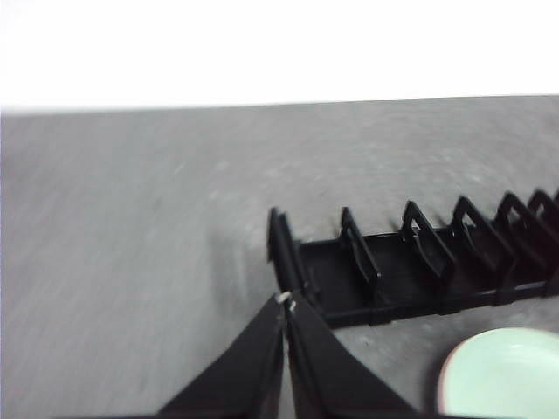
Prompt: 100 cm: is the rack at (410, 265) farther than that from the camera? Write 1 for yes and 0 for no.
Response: 0

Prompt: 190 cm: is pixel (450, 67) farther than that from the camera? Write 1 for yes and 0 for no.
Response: 0

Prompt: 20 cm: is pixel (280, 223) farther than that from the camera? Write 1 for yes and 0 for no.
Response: 1

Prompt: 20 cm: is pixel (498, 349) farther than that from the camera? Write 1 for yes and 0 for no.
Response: 1

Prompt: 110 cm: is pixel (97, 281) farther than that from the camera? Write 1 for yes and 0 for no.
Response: 0

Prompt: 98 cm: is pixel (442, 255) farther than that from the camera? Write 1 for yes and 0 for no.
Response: 0

